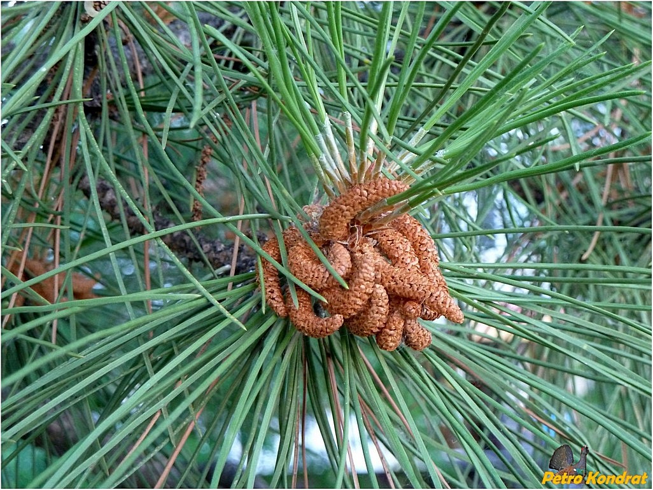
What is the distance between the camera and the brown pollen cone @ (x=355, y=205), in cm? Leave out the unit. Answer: 24.9
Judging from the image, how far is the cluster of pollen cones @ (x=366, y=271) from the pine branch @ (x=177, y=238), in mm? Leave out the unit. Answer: 108
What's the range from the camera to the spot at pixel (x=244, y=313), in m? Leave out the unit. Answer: 0.264
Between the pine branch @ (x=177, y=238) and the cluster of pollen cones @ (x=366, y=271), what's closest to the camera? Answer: cluster of pollen cones
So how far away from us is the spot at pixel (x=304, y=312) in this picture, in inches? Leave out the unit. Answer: 10.1
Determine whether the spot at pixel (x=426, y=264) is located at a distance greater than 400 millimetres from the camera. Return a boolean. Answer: False
